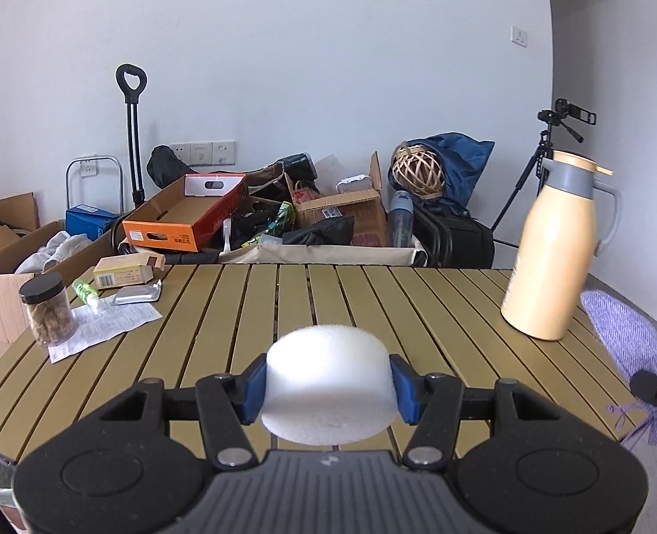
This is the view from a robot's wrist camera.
Input: Determine whether pixel (495, 323) is positioned farther from the camera than pixel (386, 46).
(1) Yes
(2) No
Output: 2
Input: What's the straight distance from pixel (495, 323) over to pixel (176, 23)?
(1) 1419 millimeters
(2) 755 millimeters
Output: 1
Input: How far is pixel (487, 24) located from pixel (503, 56)?
(1) 114 millimeters
(2) 247 millimeters
(3) 78 millimeters
(4) 168 millimeters
Output: 4
Input: Determine whether pixel (417, 216) is positioned at a distance of less than 2000 millimeters from the camera.
(1) No
(2) Yes
Output: 2
Input: Checking: how far is pixel (487, 24) from my camera right now?
(1) 529 millimeters
(2) 1015 millimeters
(3) 1948 millimeters
(4) 3739 millimeters
Output: 2
Input: What is the distance between the camera and pixel (503, 56)?
(1) 2217 millimeters
(2) 1076 millimeters
Output: 2
